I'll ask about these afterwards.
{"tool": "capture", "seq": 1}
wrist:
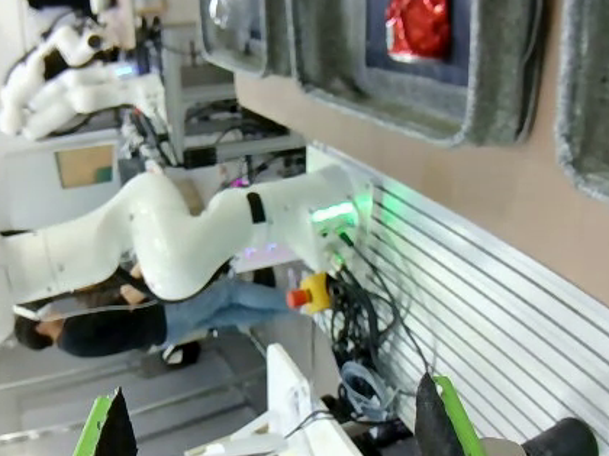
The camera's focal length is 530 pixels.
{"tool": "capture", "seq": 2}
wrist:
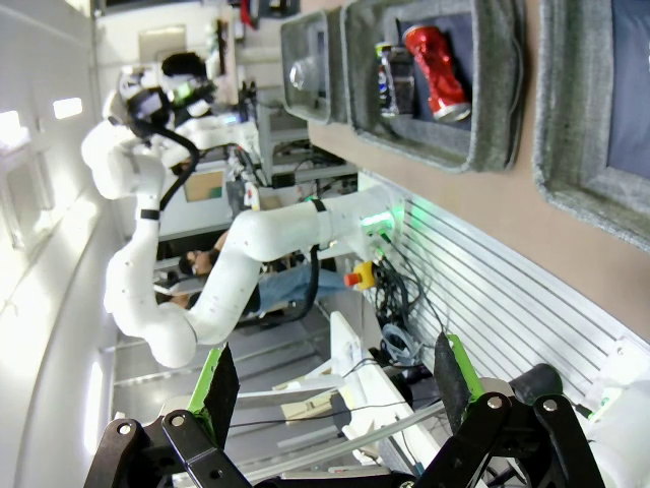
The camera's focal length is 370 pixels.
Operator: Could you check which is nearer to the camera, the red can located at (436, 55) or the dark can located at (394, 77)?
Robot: red can
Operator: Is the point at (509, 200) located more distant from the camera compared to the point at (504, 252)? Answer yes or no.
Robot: No.
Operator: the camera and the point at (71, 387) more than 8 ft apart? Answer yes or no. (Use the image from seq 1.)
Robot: Yes.
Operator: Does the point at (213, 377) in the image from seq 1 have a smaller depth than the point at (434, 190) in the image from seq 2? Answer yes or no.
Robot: No.
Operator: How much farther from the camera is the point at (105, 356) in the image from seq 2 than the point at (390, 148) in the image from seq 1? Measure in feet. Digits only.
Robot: 9.3
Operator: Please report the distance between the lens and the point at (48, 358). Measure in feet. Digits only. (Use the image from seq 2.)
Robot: 7.1
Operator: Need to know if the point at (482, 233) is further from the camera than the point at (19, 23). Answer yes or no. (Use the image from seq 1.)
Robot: No.
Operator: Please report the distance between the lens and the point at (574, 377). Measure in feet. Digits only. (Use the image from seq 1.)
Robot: 1.8
